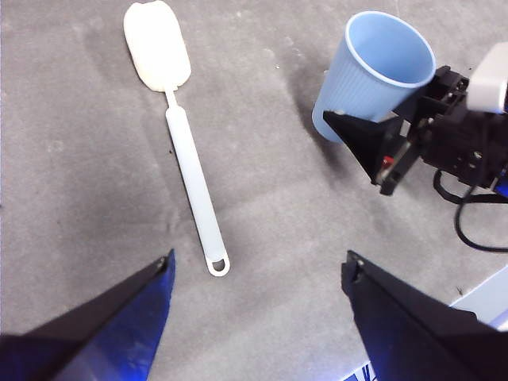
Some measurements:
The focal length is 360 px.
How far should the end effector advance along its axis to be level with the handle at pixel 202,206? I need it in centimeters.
18.1

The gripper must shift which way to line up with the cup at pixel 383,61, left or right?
right

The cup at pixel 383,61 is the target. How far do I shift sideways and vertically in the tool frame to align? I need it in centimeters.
12.1 right and 6.7 up

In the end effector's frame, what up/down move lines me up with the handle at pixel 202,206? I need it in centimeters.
5.4 down

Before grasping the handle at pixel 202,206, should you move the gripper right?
No.

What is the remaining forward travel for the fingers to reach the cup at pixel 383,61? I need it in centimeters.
26.2

